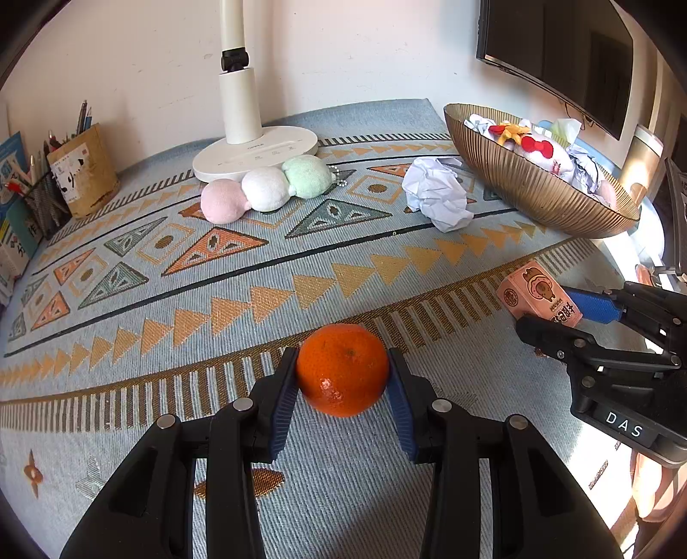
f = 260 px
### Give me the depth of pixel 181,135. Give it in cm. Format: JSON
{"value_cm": 30}

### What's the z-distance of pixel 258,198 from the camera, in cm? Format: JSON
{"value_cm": 19}

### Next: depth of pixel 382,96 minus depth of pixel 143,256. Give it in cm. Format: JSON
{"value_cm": 18}

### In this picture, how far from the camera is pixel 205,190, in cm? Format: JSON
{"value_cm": 19}

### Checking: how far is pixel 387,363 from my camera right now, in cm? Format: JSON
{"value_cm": 10}

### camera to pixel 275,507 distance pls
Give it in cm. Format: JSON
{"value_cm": 8}

